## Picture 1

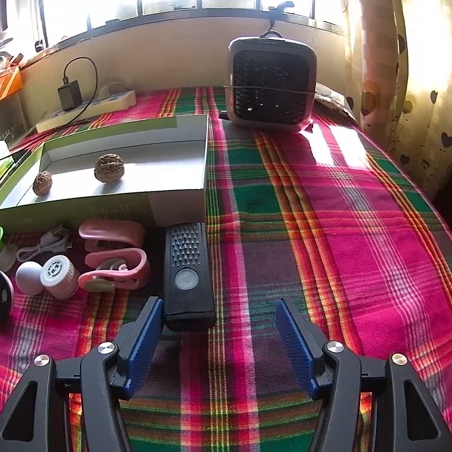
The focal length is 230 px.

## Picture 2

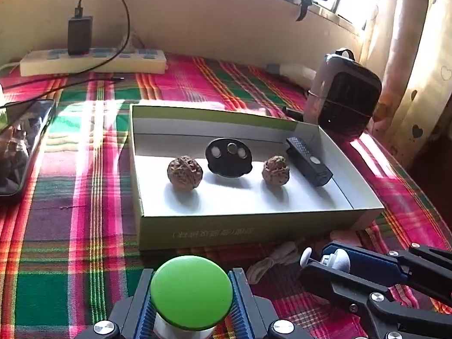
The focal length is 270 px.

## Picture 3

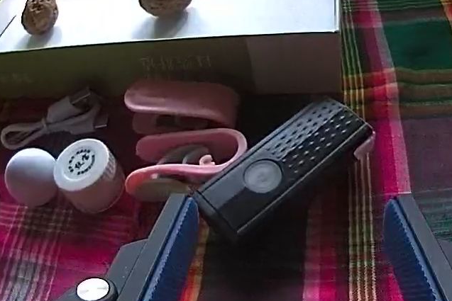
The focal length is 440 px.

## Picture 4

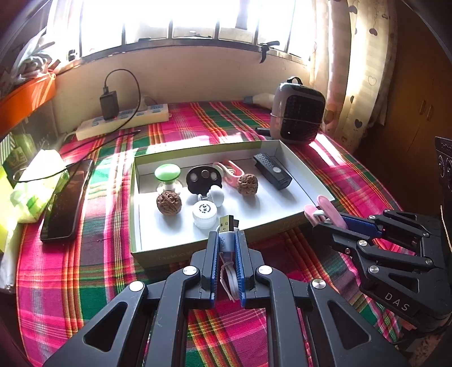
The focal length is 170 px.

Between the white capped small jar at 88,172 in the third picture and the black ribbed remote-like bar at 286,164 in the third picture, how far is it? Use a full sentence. Taking depth into account, the black ribbed remote-like bar at 286,164 in the third picture and the white capped small jar at 88,172 in the third picture are 79 mm apart.
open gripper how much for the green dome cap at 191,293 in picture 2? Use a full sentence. In reality, the green dome cap at 191,293 in picture 2 is 33 mm wide.
